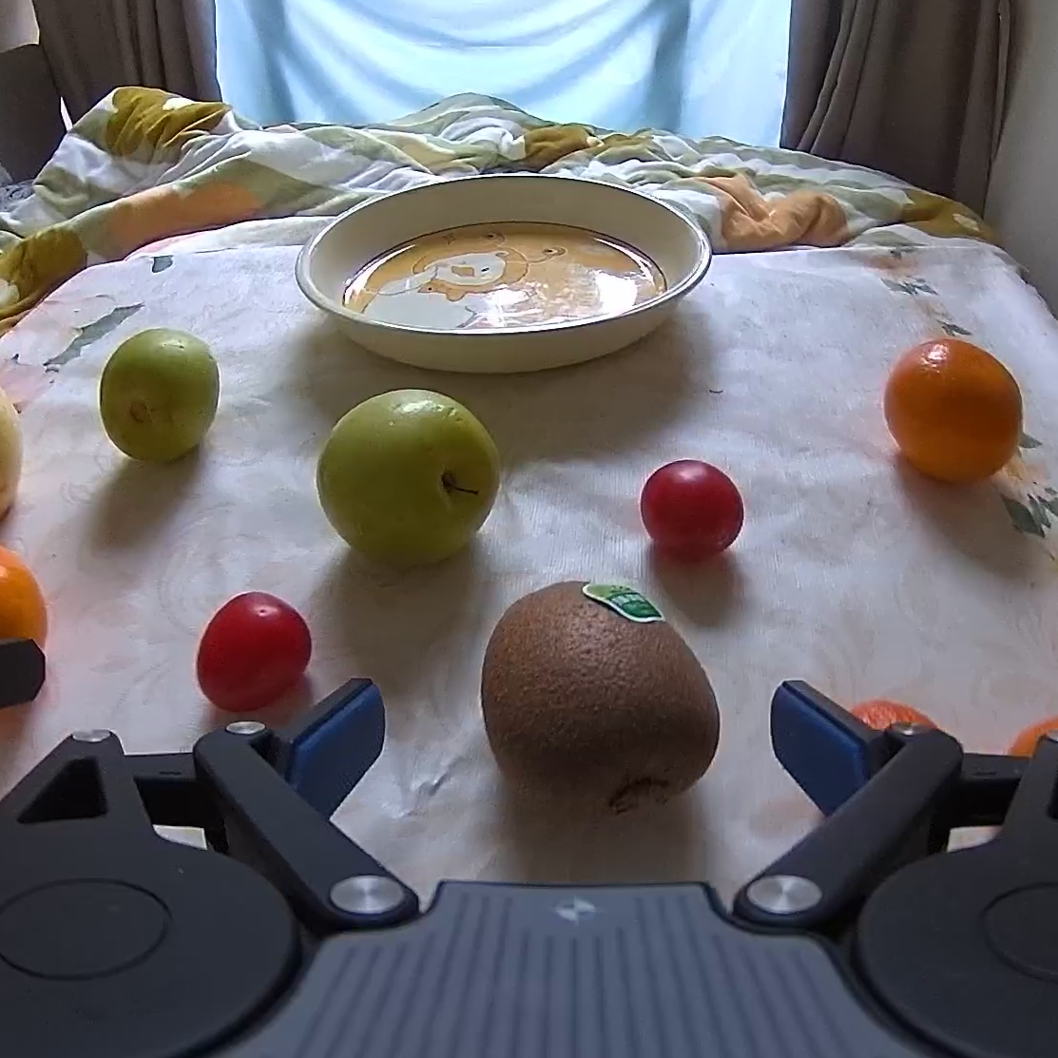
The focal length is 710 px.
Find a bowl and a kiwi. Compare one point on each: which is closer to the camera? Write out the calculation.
Bowl: at (508, 269), depth ≈ 34.5 cm
Kiwi: at (598, 702), depth ≈ 14.2 cm
Depths: 14.2 < 34.5
Closer to the camera: kiwi
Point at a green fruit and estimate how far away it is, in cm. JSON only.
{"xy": [160, 385], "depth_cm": 22.2}
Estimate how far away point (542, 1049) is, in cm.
3.9
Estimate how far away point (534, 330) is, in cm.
24.6
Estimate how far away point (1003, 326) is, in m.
0.334
